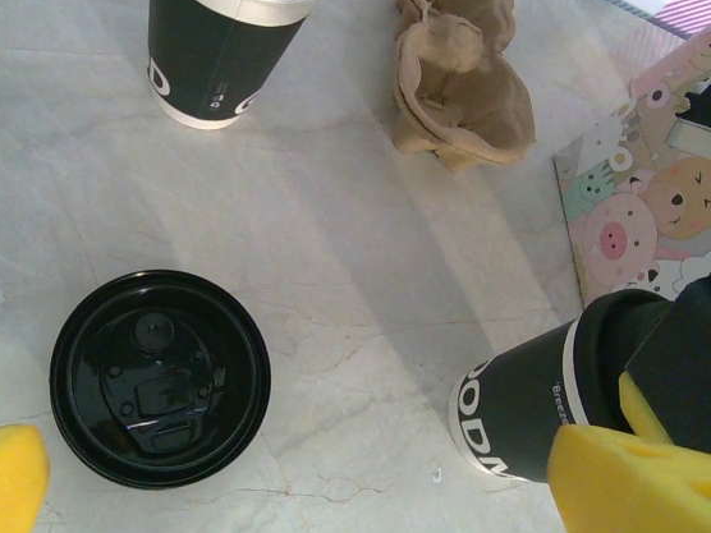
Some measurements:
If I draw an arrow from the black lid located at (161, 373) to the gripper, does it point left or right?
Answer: Right.
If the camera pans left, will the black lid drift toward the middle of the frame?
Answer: Yes.
